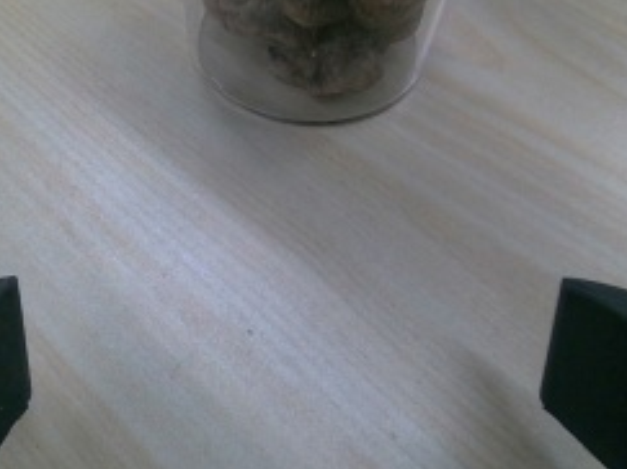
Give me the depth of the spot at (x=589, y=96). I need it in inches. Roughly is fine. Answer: 6in.
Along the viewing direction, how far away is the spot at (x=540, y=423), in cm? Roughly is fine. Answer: That's 11cm.
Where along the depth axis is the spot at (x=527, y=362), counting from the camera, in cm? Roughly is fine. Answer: It's about 12cm away.
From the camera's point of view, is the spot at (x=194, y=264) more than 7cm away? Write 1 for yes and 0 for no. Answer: 1
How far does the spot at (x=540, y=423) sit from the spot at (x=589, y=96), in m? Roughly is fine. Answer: Just about 0.09m.
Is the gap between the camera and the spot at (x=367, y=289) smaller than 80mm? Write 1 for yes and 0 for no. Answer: 0
